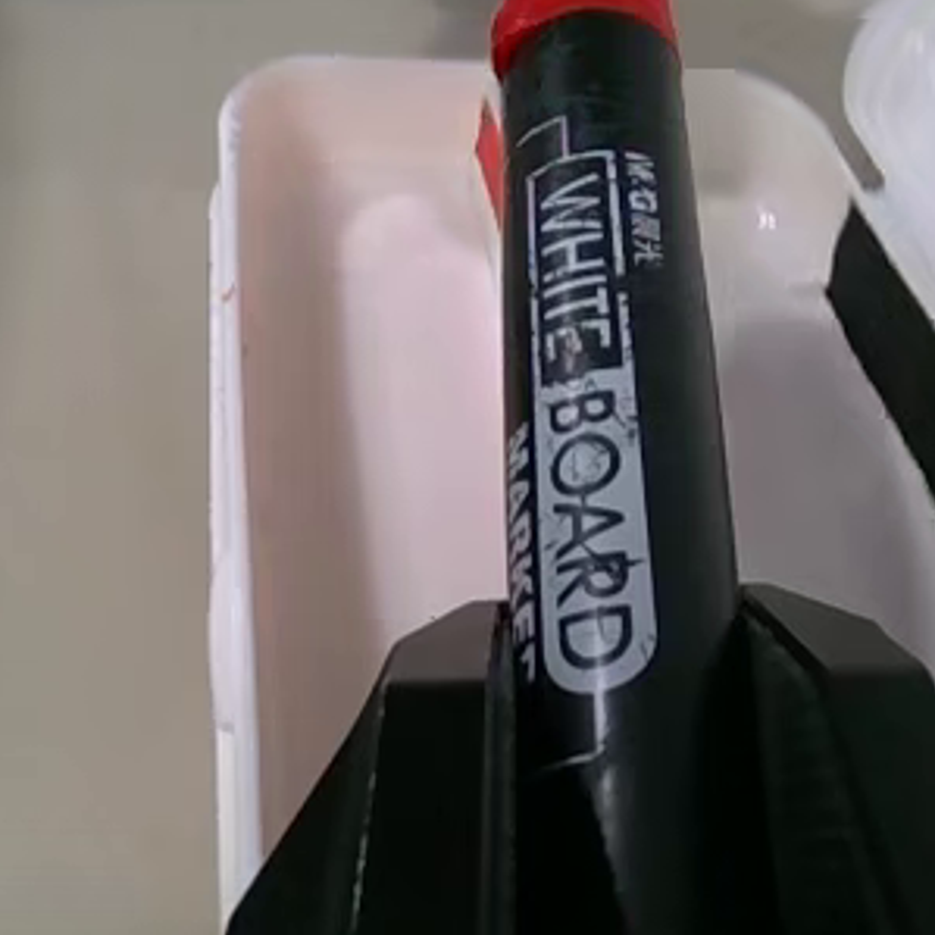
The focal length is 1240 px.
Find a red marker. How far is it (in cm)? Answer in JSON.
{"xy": [592, 417], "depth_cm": 9.7}
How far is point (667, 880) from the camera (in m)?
0.079
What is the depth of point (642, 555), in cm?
8.9
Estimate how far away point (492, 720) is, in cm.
7.6
